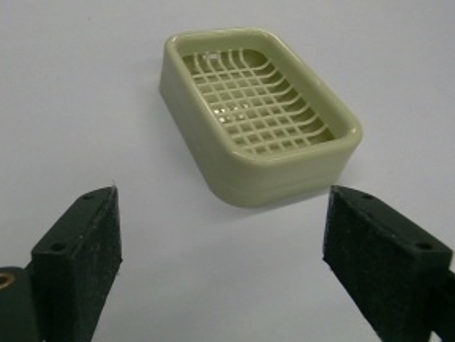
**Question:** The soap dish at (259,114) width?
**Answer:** Approximately 91 mm.

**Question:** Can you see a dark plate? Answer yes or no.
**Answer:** No.

